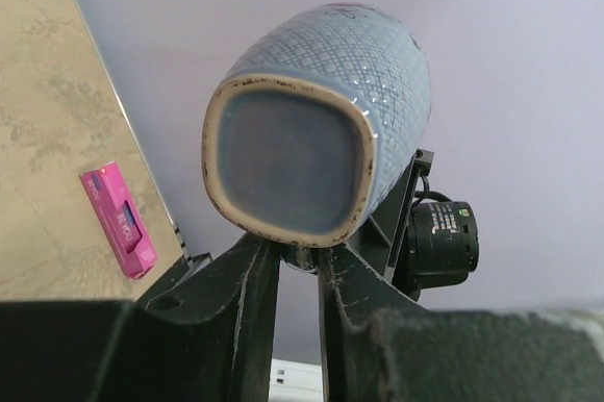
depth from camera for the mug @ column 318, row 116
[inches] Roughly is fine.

4 in

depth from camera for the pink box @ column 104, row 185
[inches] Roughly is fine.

22 in

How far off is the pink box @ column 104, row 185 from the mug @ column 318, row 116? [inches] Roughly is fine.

22 in

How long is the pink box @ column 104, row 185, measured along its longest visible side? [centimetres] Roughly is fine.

16 cm

